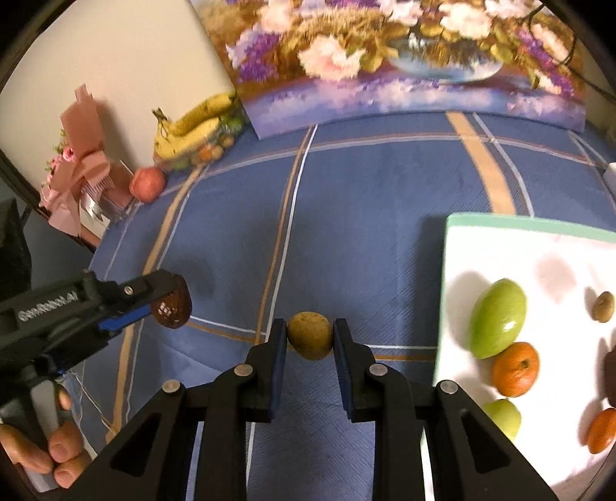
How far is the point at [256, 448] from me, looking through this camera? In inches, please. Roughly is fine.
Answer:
roughly 6 inches
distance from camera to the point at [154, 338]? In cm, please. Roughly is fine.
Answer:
roughly 23 centimetres
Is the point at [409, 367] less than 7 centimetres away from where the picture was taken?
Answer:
no
